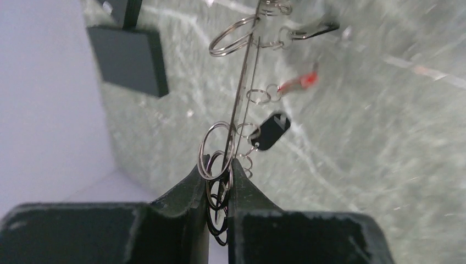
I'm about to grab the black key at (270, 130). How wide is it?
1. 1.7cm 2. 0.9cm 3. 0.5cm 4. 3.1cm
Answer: 4.
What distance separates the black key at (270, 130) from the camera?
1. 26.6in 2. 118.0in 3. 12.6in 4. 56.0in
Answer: 3.
